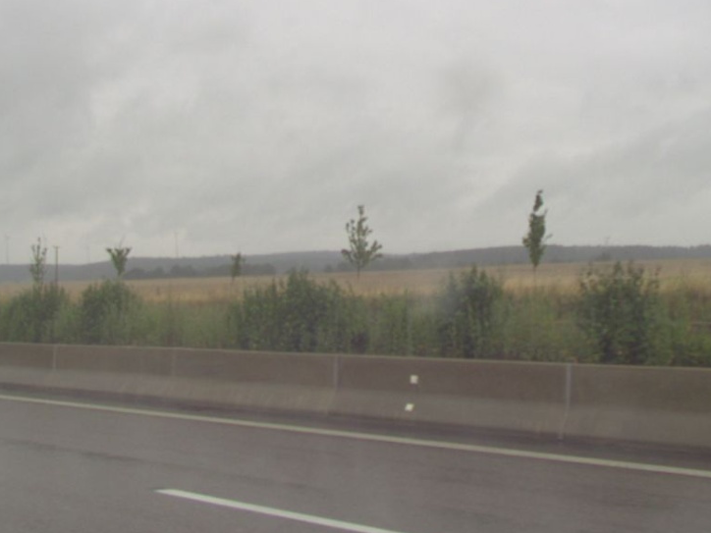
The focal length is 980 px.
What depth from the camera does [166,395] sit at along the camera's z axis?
15400mm

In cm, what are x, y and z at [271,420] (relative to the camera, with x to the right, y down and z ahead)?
(-117, 209, 1361)

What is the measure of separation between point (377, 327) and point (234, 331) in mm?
2415

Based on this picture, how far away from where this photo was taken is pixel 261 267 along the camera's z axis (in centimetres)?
1594

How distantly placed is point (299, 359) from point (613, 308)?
451 centimetres

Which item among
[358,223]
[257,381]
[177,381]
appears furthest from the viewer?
[358,223]

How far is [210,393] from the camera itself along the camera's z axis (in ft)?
48.1

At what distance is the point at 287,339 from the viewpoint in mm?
14044

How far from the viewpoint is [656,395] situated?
10.2 m

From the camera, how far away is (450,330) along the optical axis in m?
12.4

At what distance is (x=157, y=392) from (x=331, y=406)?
12.4 ft

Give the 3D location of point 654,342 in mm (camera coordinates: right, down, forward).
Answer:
(3296, 811, 10841)

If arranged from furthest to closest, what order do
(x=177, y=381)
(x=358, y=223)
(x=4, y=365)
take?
(x=358, y=223) → (x=4, y=365) → (x=177, y=381)

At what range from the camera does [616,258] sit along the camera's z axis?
455 inches

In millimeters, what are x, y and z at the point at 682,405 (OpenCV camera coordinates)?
(3332, 1385, 10034)

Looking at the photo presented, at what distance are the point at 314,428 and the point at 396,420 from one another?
3.55 feet

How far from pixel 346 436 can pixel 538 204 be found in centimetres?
2937

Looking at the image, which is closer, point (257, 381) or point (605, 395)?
point (605, 395)

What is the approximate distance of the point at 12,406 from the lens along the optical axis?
15.0 metres

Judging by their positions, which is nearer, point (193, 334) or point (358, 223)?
point (193, 334)

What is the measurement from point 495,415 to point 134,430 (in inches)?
173

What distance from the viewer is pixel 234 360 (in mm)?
14499
